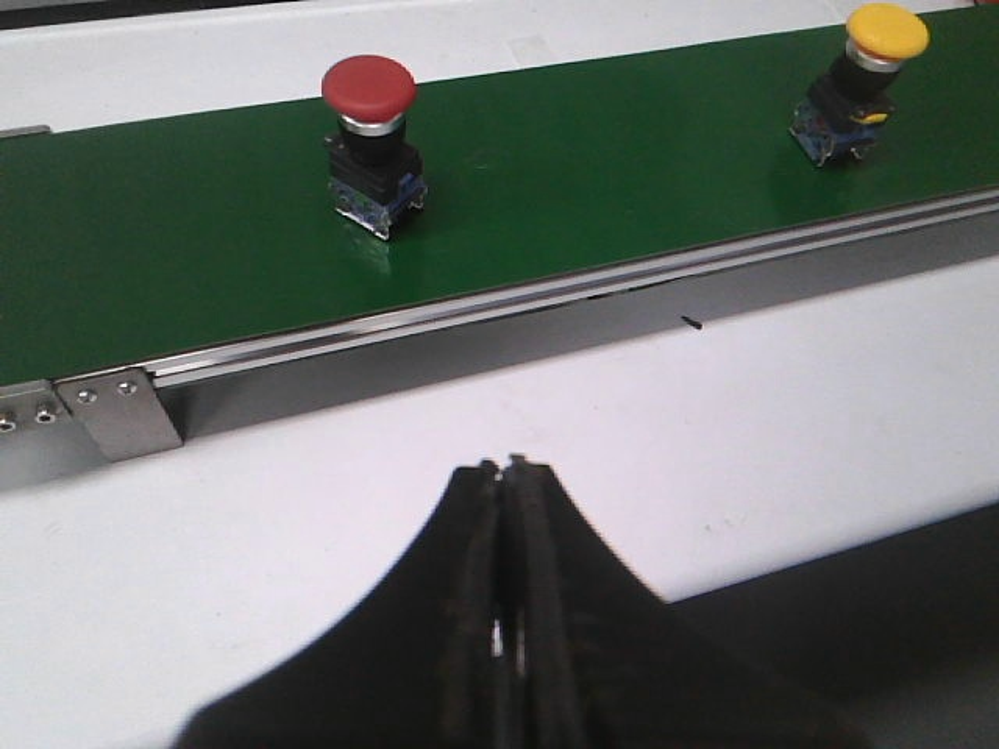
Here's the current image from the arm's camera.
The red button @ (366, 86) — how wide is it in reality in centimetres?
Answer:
The width of the red button @ (366, 86) is 3.7 centimetres.
